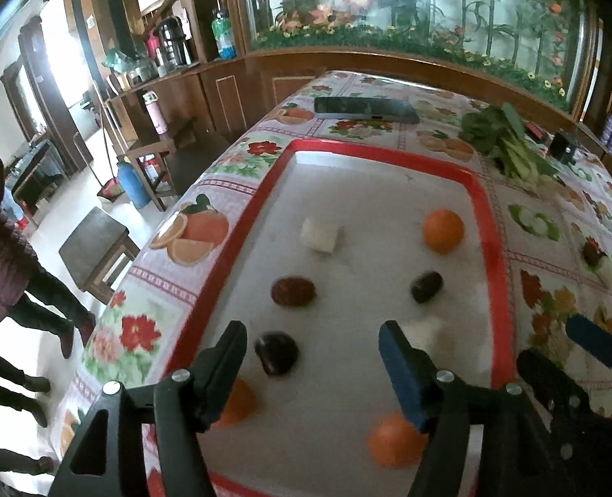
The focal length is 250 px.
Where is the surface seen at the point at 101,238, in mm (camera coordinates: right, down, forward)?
(-677, -42, 639)

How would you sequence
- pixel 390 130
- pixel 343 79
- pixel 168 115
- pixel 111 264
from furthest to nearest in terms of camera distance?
pixel 168 115 > pixel 111 264 > pixel 343 79 > pixel 390 130

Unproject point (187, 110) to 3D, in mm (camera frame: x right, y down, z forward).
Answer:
(-654, -765, 1146)

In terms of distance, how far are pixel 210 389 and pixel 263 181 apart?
0.589 ft

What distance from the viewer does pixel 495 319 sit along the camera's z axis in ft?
0.445

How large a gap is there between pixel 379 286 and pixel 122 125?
6.808 ft

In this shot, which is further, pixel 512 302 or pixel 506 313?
pixel 512 302

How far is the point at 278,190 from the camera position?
0.788ft

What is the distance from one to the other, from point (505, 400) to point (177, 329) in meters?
0.199

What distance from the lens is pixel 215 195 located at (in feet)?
0.795

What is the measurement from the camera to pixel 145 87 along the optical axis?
101.3cm

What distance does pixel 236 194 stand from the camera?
9.62 inches

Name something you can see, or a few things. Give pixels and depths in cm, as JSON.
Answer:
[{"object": "tray", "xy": [486, 221], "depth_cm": 17.8}]

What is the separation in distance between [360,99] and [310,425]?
44.2cm

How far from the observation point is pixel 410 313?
0.162m

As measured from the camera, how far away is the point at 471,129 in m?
0.301

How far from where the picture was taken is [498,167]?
0.262 m

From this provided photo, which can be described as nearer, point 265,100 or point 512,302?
point 512,302
